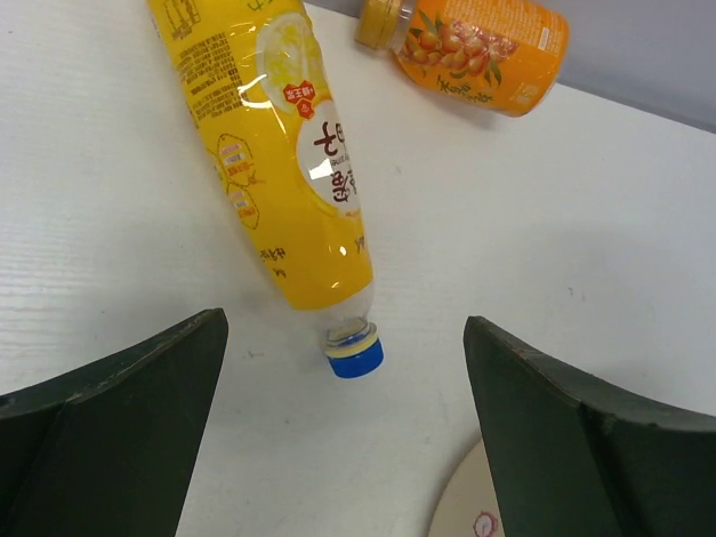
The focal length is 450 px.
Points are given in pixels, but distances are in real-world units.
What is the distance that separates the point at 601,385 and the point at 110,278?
21.0 cm

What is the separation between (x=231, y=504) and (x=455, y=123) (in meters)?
0.273

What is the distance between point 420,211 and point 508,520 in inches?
8.42

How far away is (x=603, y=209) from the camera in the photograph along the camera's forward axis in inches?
14.93

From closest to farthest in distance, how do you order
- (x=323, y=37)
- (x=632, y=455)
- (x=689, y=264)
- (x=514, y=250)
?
(x=632, y=455) < (x=323, y=37) < (x=514, y=250) < (x=689, y=264)

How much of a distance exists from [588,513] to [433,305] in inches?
9.01

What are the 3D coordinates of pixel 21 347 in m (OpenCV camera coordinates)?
(-0.150, 0.035, 0.197)

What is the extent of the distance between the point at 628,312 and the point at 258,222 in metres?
0.342

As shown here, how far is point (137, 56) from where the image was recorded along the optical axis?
0.222 metres

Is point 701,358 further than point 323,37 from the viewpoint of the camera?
Yes

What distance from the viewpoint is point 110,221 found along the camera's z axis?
0.705 ft

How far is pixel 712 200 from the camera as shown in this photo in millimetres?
459

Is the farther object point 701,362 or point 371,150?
point 701,362

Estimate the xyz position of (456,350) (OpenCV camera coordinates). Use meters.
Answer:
(0.067, 0.055, 0.304)

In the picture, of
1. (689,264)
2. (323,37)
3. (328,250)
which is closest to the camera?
(328,250)

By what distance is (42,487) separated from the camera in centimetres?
6.5

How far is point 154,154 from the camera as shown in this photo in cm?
22.5

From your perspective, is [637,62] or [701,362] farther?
[701,362]

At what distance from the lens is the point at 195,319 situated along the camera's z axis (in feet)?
0.435

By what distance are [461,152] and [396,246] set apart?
0.282 ft

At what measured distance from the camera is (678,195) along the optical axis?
432 millimetres

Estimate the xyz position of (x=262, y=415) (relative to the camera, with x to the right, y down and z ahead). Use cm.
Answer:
(-5.2, 8.0, 24.4)

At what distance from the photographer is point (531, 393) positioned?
9.2 cm
